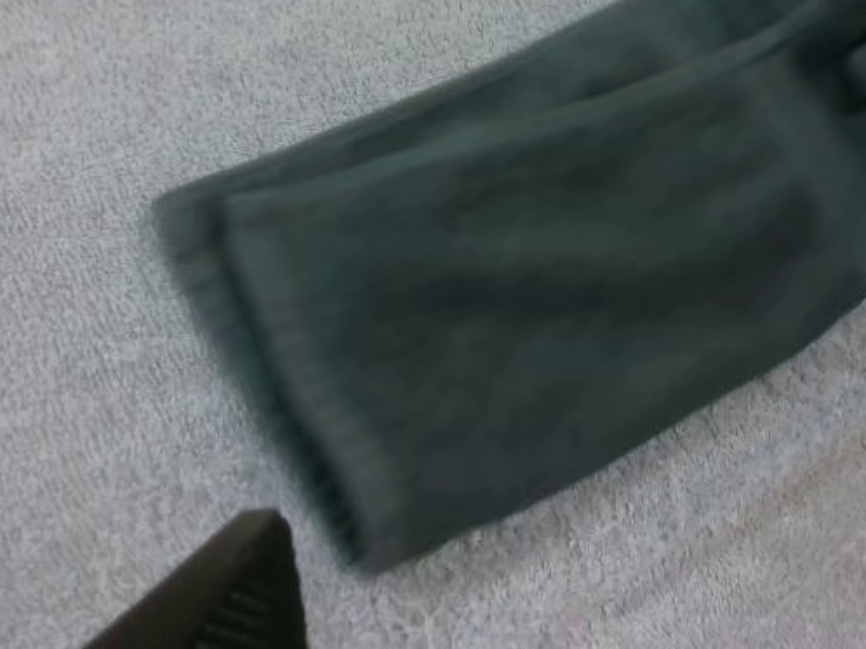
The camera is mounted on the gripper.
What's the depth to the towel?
about 372 mm
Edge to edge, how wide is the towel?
about 153 mm
